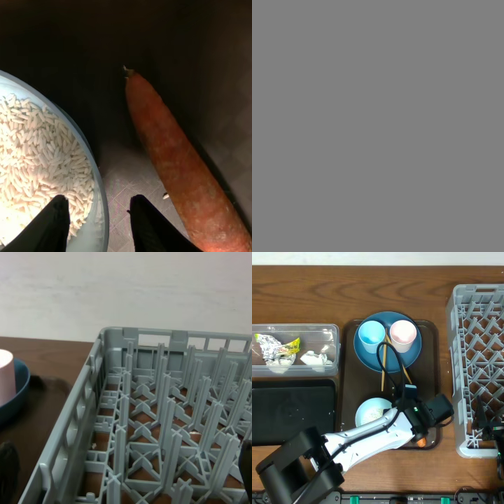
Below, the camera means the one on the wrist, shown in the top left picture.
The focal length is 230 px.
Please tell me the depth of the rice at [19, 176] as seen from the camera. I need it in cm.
11.0
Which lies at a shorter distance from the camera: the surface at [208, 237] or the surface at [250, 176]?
surface at [208, 237]
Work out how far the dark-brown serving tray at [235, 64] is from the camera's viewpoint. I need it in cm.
11.9
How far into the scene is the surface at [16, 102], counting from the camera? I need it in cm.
11.5
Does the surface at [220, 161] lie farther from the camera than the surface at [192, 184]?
Yes
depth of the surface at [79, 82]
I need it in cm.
12.1
